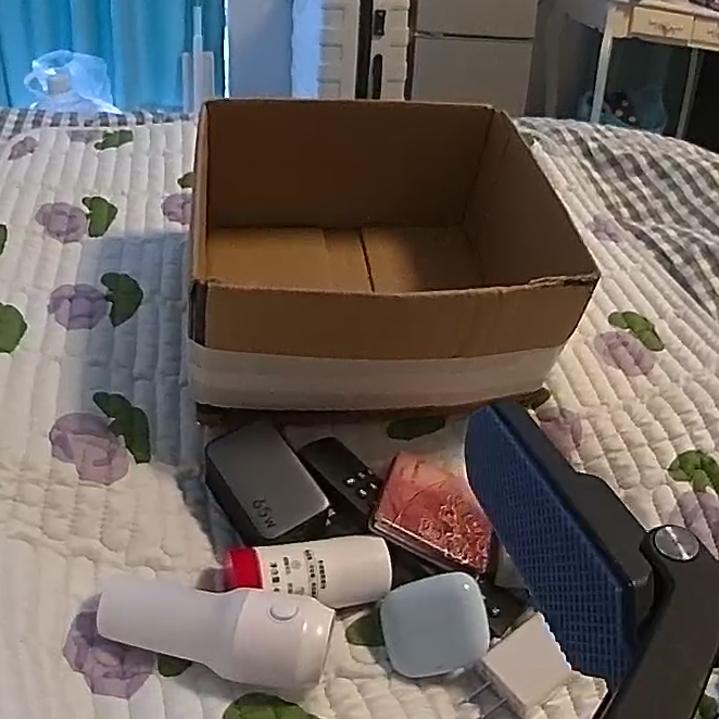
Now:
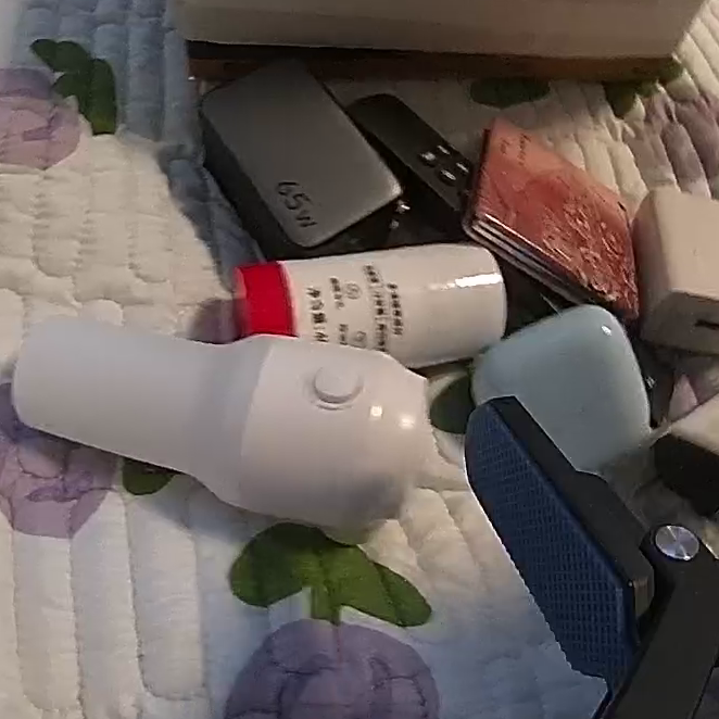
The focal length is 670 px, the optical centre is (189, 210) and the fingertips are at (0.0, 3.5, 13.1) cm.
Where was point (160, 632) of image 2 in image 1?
out of view
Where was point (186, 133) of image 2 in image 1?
[194, 461]
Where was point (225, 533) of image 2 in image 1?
[220, 695]
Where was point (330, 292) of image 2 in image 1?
[283, 565]
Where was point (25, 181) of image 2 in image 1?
[96, 492]
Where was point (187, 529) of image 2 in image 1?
[197, 693]
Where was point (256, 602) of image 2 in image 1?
out of view
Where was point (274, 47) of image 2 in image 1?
[254, 410]
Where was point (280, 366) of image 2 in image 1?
[254, 604]
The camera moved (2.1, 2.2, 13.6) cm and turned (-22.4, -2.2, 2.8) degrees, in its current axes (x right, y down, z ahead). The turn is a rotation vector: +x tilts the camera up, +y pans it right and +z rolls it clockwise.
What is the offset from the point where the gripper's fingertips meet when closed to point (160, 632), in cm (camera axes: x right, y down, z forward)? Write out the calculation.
Match in image 1: out of view, so can't triangulate
Depth ≈ 13.1 cm
Right of the camera ≈ -0.7 cm
Down from the camera ≈ 9.6 cm
From the fingertips = (right, down, depth) - fingertips = (-0.7, 9.6, 13.1) - (0.0, 3.5, 13.1) = (-0.7, 6.1, 0.0) cm
Between the fingers? no
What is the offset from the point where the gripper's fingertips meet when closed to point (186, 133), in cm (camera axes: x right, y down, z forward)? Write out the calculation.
Match in image 1: (194, 461)
Lens distortion: too large to triangulate
Depth ≈ 24.1 cm
Right of the camera = (x - centre x) · depth / focal length = (186 - 189) · 24.1 / 670 = -0.1 cm
Down from the camera = (y - centre y) · depth / focal length = (133 - 210) · 24.1 / 670 = -2.8 cm
From the fingertips = (right, down, depth) - fingertips = (-0.1, -2.8, 24.1) - (0.0, 3.5, 13.1) = (-0.1, -6.3, 11.0) cm
Between the fingers? no
